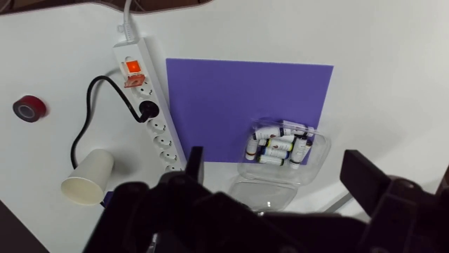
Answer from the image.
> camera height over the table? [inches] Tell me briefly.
The camera is 19.3 inches above the table.
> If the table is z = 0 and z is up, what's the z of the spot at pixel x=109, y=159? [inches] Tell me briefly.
The spot at pixel x=109, y=159 is 0.6 inches above the table.
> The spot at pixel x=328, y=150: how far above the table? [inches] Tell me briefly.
Relative to the table, the height of the spot at pixel x=328, y=150 is 0.0 inches.
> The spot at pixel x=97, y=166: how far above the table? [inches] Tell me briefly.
Measured up from the table, the spot at pixel x=97, y=166 is at 2.2 inches.
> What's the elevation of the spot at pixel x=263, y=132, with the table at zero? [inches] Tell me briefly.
Measured up from the table, the spot at pixel x=263, y=132 is at 1.5 inches.
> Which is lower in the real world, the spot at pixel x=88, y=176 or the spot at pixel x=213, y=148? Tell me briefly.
The one that's lower is the spot at pixel x=213, y=148.
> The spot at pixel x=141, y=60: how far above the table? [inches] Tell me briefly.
The spot at pixel x=141, y=60 is 1.6 inches above the table.
